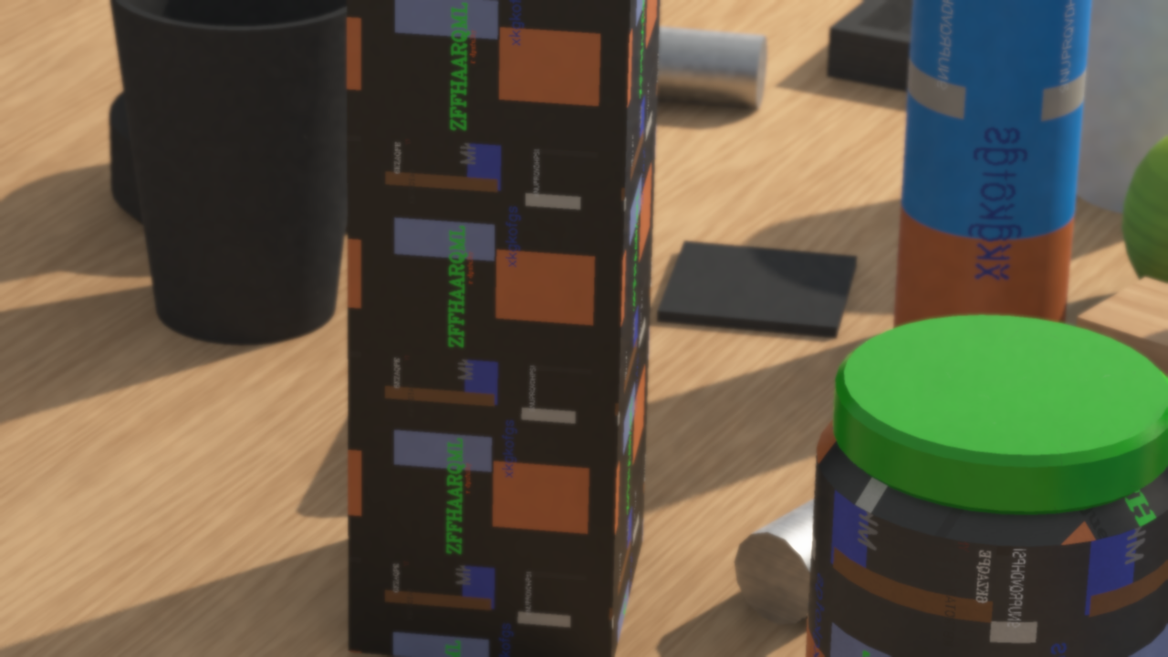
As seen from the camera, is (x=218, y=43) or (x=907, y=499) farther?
(x=218, y=43)

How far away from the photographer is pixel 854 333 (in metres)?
1.239

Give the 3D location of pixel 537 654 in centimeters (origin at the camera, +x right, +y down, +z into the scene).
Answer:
(-1.2, 8.6, 103.9)

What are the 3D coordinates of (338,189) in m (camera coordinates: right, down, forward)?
(-0.076, -0.043, 1.213)

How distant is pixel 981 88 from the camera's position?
45.89 inches

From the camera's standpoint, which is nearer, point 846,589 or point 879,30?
point 846,589

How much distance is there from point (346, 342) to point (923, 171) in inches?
7.38

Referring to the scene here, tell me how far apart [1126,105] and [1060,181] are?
0.135m

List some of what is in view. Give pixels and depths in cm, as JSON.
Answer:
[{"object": "tile", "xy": [758, 289], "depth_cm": 125.8}]

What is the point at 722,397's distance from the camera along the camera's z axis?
3.919 feet

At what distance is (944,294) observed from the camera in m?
1.197

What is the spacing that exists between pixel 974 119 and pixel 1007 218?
0.034 m

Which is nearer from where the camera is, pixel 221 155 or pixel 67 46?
pixel 221 155

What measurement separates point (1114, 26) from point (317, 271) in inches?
11.12

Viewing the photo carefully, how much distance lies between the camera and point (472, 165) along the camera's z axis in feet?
3.227

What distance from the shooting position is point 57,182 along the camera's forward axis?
1.335 m

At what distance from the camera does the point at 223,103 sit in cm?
117.7

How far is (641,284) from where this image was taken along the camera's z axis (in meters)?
1.043
